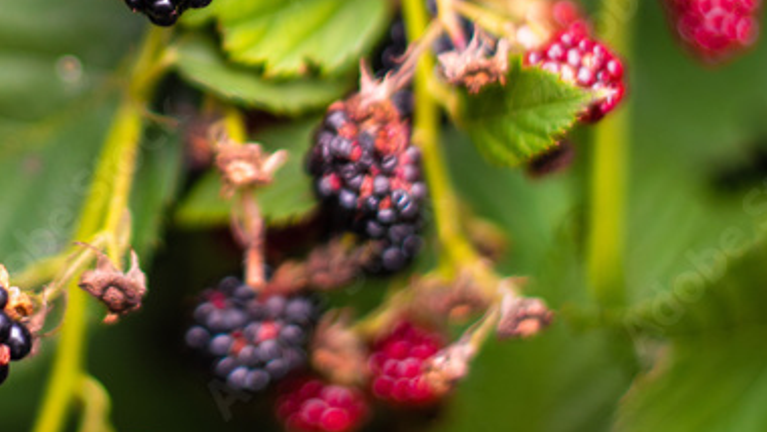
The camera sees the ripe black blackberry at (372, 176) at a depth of 211 millimetres.
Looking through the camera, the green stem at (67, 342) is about 231 millimetres away.
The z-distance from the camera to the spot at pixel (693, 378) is 265 millimetres.
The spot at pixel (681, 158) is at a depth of 310 millimetres.
